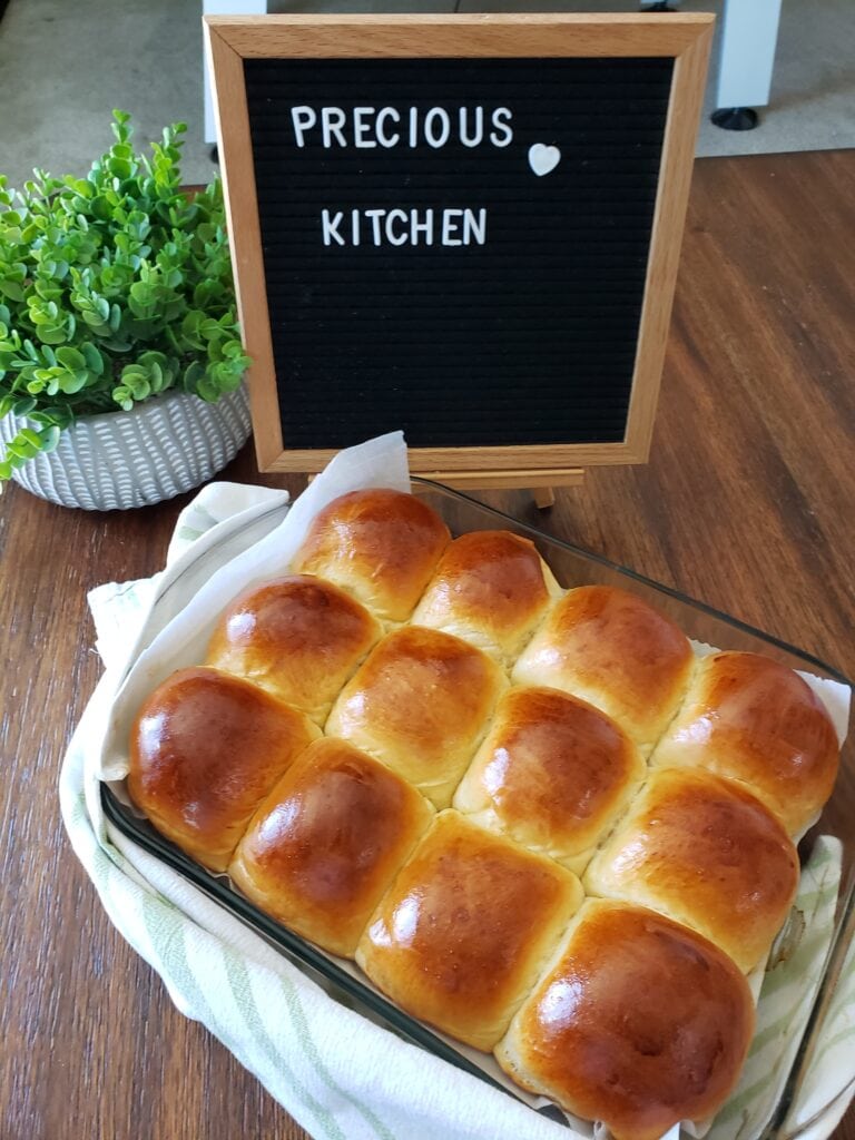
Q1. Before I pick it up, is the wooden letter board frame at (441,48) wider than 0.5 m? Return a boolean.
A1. False

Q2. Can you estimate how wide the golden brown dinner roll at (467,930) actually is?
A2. About 0.07 m

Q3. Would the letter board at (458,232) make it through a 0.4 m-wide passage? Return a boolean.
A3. True

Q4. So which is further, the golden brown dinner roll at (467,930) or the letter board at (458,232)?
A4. The letter board

